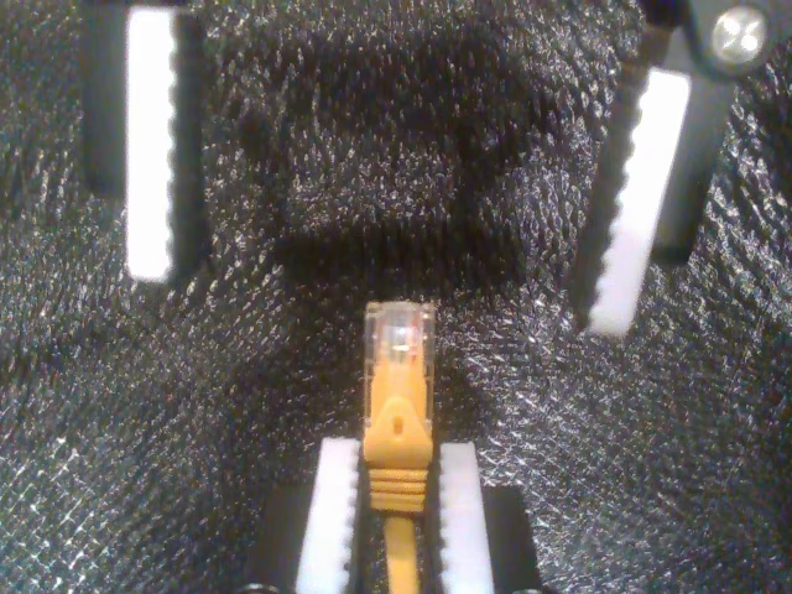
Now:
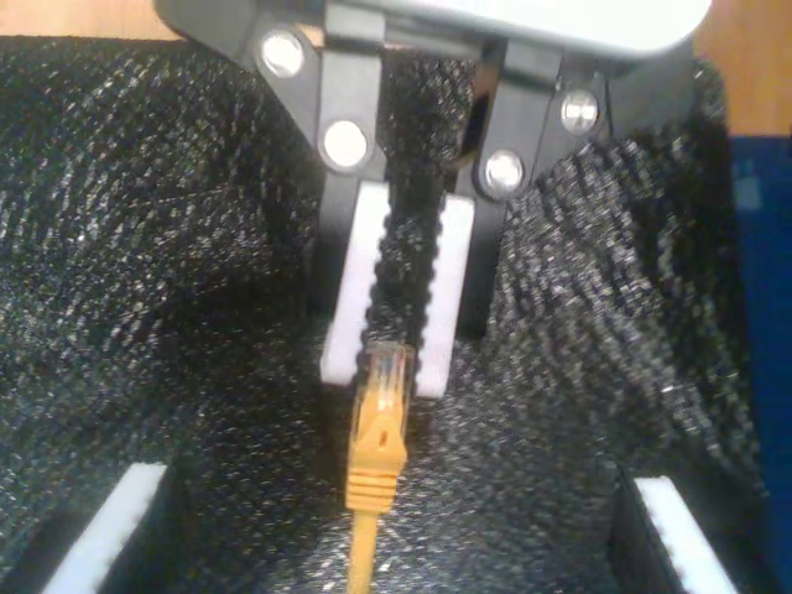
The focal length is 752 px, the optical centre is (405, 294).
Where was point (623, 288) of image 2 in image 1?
[755, 207]
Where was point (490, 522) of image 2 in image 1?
[607, 491]
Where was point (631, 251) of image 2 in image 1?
[760, 163]
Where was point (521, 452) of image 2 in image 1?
[638, 409]
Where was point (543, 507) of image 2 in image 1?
[669, 472]
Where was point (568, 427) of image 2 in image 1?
[693, 377]
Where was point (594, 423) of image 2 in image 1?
[726, 371]
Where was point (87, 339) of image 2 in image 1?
[144, 309]
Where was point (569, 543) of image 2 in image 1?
[703, 512]
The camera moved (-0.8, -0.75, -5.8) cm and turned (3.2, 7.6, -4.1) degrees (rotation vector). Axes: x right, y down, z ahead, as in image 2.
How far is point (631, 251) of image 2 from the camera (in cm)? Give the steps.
Same point in image 1: (760, 163)
Lens distortion: small
Corrected for the turn = (760, 163) rotated by (-3.2, -7.6, 4.1) degrees = (649, 232)
Parallax in y = 232 - 251 = -19 px
Pixels from centre = 232 - 294 = -62 px
Depth = (focal length · move down - pixels from centre · move ahead) / parallax = (752 · (-0.75) - (-62) · (-5.8)) / (-19) = (-564 - 359.6) / (-19) = -923.6 / (-19) = 48.6 cm
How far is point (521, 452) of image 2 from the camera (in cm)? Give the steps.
Same point in image 1: (638, 409)
Lens distortion: small
Corrected for the turn = (638, 409) rotated by (-3.2, -7.6, 4.1) degrees = (524, 461)
Parallax in y = 461 - 452 = 9 px, too small to triangulate
Estimated depth ≈ 45.6 cm
